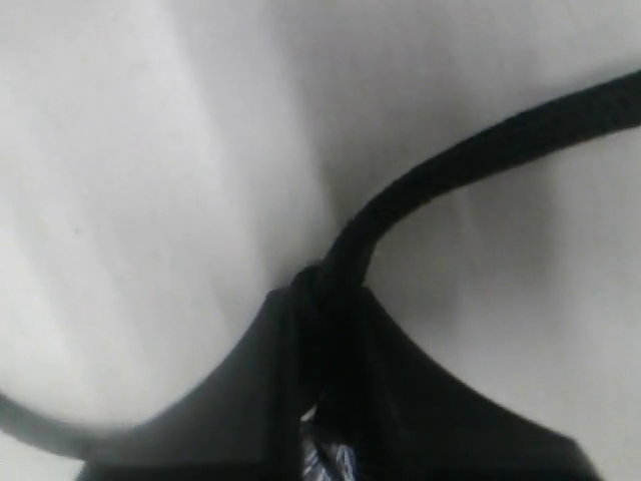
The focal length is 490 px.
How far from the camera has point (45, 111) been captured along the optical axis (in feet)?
0.38

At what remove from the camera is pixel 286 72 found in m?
0.10

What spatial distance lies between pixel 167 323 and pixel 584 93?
0.363 feet

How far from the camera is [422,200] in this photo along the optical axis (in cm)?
10.9

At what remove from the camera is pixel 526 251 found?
0.373ft

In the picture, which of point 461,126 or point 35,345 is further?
point 35,345

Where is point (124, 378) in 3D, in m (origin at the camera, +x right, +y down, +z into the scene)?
(-0.054, 0.044, 0.137)

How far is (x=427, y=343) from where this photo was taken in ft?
0.41

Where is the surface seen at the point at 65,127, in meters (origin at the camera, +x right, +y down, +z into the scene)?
(-0.059, -0.021, 0.116)

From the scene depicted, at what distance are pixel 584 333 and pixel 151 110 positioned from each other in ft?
0.37

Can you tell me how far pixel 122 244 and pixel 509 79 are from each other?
97 millimetres

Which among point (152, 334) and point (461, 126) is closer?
point (461, 126)

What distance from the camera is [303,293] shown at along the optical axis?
0.387 ft

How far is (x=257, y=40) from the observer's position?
0.341 feet

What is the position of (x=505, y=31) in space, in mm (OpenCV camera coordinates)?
(36, -36, 97)

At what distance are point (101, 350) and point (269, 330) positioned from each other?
0.206ft

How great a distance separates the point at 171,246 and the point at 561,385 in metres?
0.10

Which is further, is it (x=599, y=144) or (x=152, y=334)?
(x=152, y=334)

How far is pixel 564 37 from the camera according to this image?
9.6cm

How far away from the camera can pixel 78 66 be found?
111mm
